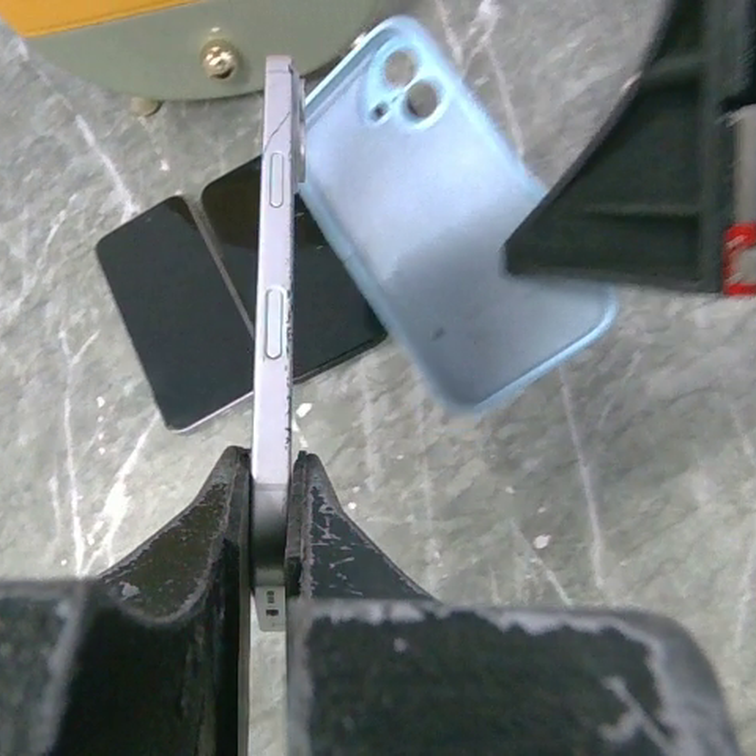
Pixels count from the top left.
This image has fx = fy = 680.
Query: Next: overall length of the blue case. Answer in meters. Leave out the unit.
Result: 0.152
Query: What width must the gripper clear to close on the blue case (meters)? Leave out the unit.
Result: 0.077
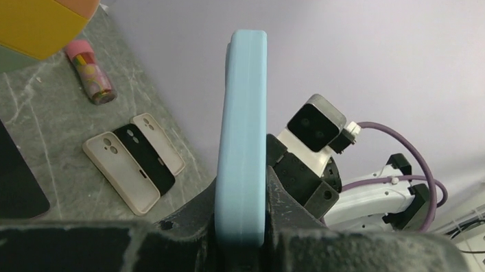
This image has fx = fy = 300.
Query: What width must the gripper clear to close on the adjacent blue case (meters)? Leave out the unit.
Result: 0.012
